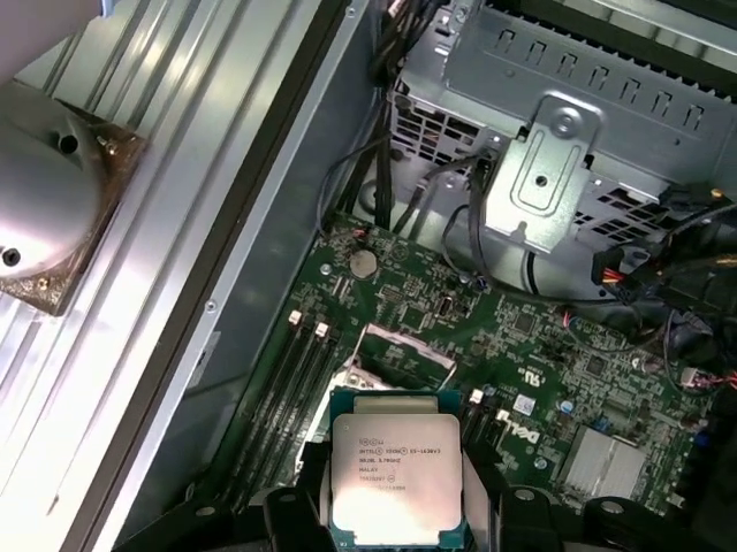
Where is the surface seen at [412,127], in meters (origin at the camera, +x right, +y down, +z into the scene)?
(0.029, -0.102, 0.299)

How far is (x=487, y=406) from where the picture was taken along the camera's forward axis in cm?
30.9

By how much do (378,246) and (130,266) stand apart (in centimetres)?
20.0

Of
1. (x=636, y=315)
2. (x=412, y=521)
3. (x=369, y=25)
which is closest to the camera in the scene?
(x=412, y=521)

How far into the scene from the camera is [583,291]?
1.115ft

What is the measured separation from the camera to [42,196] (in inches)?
12.09

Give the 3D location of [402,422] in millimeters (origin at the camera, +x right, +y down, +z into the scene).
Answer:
(11, 46, 147)

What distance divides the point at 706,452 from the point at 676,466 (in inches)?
0.91

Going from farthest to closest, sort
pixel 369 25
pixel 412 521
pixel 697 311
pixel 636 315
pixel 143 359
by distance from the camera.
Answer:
pixel 143 359 > pixel 636 315 > pixel 697 311 > pixel 369 25 > pixel 412 521

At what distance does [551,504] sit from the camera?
106 millimetres

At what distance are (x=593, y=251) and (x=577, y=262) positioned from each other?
15 millimetres

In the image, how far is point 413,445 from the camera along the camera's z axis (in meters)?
0.145

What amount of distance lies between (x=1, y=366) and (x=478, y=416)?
37.3 cm

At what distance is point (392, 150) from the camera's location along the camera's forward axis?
0.349 metres

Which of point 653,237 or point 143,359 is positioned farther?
point 143,359

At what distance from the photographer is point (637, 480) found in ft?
1.019

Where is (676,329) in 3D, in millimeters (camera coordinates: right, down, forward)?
(211, 33, 309)

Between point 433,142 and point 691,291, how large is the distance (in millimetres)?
178

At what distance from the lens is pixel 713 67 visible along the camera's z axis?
0.254m

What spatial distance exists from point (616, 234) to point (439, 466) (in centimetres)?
25.2

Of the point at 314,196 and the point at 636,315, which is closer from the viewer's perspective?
the point at 314,196

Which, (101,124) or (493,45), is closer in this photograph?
(493,45)

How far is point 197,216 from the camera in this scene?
0.363 metres
